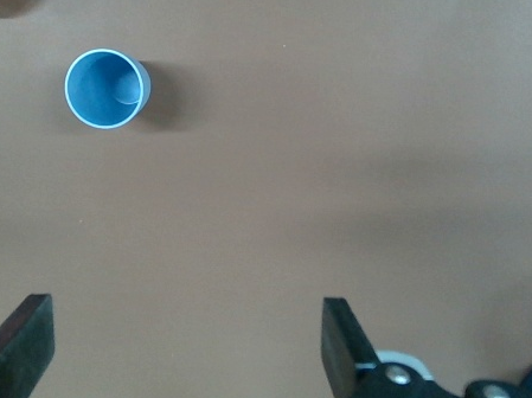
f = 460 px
end effector to the blue cup at (107,85) axial: 39.7cm.
jaw alignment to the blue cup at (107,85): Left by 12.3cm; up by 8.1cm.
